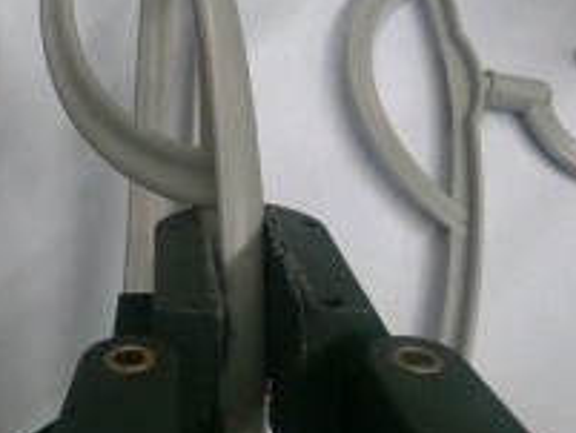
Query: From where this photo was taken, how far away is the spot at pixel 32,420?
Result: 16.2 cm
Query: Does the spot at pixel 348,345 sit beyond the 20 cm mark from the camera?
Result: no
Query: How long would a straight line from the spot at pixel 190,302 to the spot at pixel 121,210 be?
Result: 13.0 cm
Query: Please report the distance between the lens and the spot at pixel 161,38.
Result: 20.9 cm
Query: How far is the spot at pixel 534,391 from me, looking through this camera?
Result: 21.4 cm
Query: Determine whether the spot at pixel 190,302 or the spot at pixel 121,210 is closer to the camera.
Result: the spot at pixel 190,302
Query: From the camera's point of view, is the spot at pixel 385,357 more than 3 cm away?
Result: yes
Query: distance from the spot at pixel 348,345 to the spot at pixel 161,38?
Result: 16.3 cm
